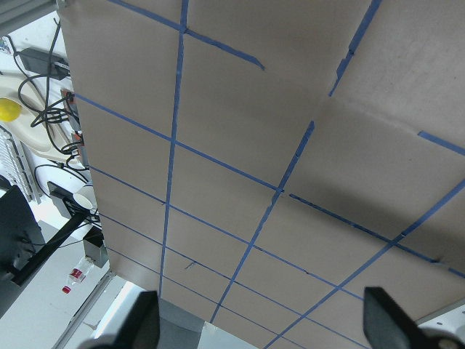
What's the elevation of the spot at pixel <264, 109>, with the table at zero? roughly 0 mm
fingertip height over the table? roughly 374 mm
